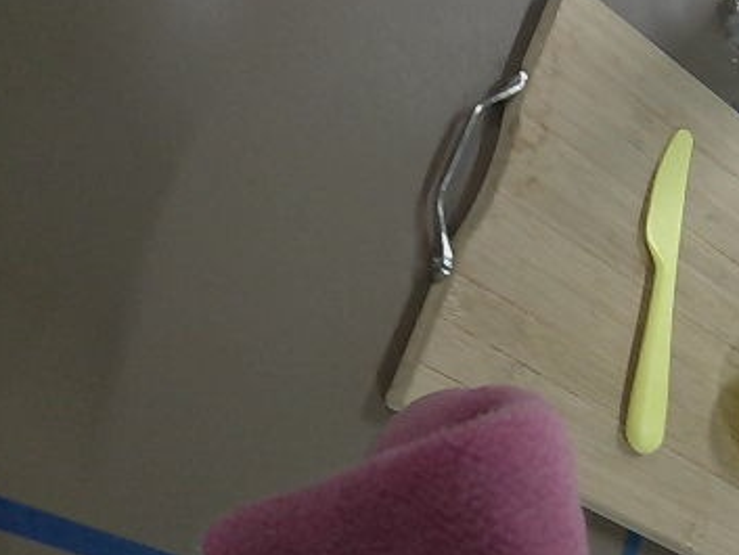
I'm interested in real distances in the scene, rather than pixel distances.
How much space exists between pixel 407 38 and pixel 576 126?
0.10 meters

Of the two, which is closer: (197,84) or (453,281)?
(197,84)

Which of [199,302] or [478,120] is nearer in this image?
[199,302]

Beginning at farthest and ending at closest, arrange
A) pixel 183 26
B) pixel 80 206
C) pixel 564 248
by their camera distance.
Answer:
pixel 564 248 → pixel 183 26 → pixel 80 206

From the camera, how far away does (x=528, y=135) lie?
462 mm

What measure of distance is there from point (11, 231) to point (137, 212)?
0.149ft

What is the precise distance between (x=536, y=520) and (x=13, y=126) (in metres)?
0.28

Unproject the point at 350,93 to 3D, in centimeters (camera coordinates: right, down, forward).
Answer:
(-0.9, -8.3, 43.8)

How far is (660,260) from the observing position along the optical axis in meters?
0.49

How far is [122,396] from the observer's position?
382 millimetres

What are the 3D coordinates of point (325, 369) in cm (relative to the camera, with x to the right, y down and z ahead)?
(-1.8, 3.9, 42.1)

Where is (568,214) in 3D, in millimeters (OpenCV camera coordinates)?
(97, -30, 469)

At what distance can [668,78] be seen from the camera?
0.51 meters

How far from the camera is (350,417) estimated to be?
1.390 feet

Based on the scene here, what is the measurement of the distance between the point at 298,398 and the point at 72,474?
0.296 ft

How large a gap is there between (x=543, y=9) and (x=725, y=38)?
0.452ft

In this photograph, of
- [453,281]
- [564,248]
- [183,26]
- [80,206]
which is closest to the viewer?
[80,206]

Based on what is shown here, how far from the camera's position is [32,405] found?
36.8 centimetres

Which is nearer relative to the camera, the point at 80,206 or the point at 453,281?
the point at 80,206

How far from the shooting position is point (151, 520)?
0.38m

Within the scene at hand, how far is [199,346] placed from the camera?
0.40 m

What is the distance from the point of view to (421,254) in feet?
1.47

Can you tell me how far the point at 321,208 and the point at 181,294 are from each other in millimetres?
71
